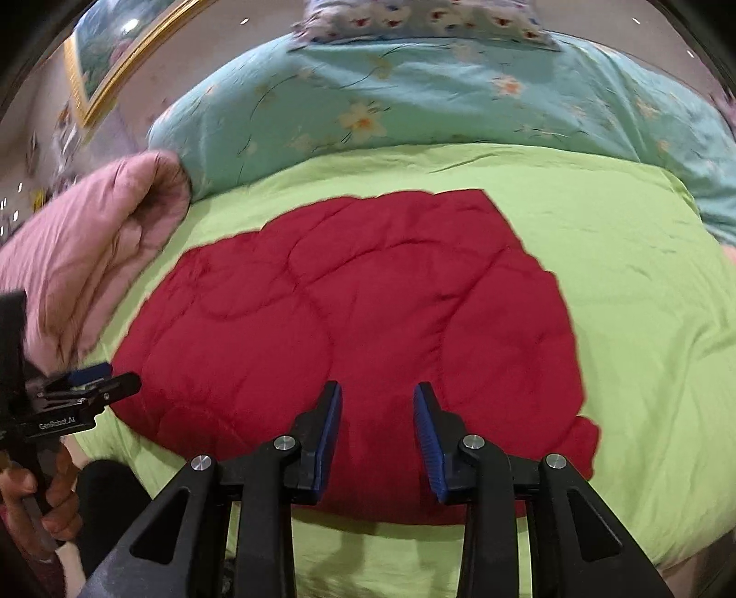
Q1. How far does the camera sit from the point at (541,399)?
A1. Roughly 4.9 in

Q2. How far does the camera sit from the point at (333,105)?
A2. Roughly 18.9 in

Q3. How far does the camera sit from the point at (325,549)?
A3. Roughly 6.0 in

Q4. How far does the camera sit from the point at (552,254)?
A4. Roughly 11.7 in

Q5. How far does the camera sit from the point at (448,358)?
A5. Roughly 6.0 in

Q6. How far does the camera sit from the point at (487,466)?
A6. Roughly 2.5 in

